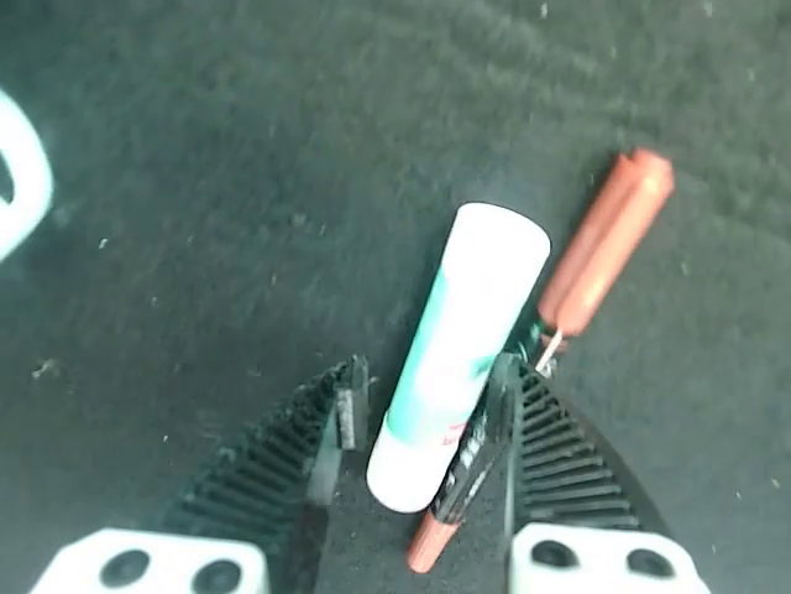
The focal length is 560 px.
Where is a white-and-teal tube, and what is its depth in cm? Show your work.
Location: (462, 328)
Edges: (412, 343), (488, 376)
Span in pixels = √((488 - 412)² + (376 - 343)²) = 83 px
Real span ≈ 2.1 cm
Distance = focal length × real span / span in pixels = 560 × 2.1 / 83 = 14.2 cm
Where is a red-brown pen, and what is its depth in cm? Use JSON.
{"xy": [606, 249], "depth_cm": 12.8}
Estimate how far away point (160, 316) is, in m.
0.148
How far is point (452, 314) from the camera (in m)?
0.130
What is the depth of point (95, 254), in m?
0.141
